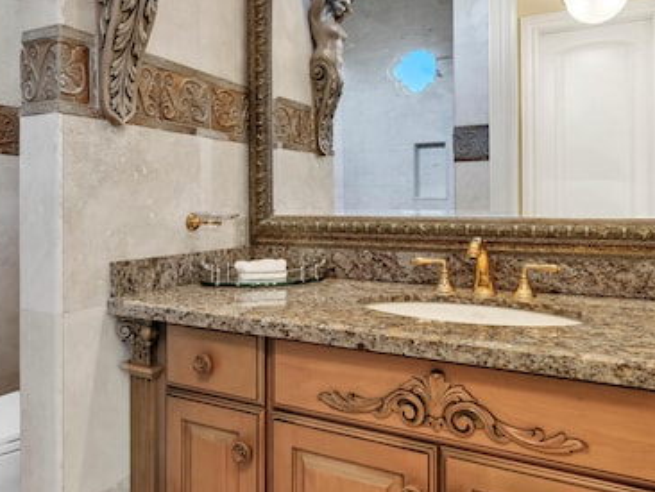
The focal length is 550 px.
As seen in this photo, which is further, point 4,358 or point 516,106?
point 4,358

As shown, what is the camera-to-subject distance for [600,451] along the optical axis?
0.92 m

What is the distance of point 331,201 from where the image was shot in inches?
70.2

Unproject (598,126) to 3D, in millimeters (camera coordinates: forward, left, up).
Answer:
(1392, -711, 316)

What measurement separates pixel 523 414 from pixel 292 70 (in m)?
1.28

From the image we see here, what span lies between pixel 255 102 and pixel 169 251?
59 centimetres

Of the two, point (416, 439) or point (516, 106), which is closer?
point (416, 439)

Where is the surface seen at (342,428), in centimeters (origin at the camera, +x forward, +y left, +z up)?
(118, -3, -37)

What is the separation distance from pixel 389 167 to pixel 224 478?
0.95 meters

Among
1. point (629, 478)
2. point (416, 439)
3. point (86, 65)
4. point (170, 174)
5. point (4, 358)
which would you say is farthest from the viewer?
point (4, 358)

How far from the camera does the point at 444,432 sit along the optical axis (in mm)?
1058

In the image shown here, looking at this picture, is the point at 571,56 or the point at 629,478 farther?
the point at 571,56

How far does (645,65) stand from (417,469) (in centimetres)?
111

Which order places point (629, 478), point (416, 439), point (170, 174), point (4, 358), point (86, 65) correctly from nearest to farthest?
point (629, 478), point (416, 439), point (86, 65), point (170, 174), point (4, 358)

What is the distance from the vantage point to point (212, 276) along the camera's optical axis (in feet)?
5.48

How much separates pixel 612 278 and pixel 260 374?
89 cm

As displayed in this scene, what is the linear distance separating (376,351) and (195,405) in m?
0.53

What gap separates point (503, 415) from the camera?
3.27 feet

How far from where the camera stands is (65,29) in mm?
1248

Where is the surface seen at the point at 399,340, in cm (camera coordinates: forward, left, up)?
(104, -14, -17)

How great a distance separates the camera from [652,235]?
51.8 inches

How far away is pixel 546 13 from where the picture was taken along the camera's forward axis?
1.43 meters

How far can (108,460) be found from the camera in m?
1.46
